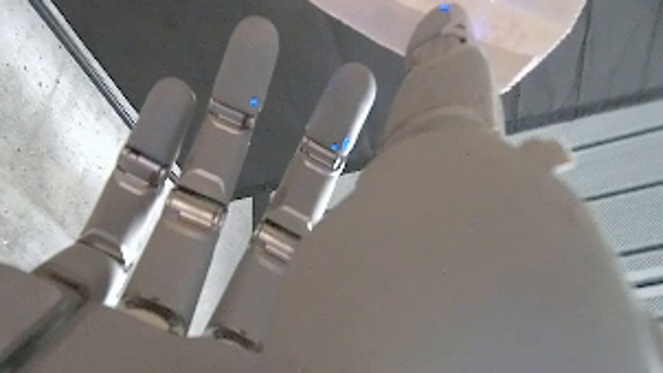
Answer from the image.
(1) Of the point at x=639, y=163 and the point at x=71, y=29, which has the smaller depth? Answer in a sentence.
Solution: The point at x=71, y=29 is closer to the camera.
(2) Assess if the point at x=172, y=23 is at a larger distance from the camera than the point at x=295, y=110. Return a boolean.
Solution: False
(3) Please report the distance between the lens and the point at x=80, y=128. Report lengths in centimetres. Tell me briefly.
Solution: Depth: 86cm.
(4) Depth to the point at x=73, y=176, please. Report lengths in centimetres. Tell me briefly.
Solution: About 81cm.
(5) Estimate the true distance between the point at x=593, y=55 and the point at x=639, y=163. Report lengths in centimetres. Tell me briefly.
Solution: Roughly 85cm in a straight line.
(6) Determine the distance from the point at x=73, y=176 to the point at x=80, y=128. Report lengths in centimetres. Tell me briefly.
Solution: About 10cm.
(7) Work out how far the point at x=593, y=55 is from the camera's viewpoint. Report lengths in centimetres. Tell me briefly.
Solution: Maybe 87cm.
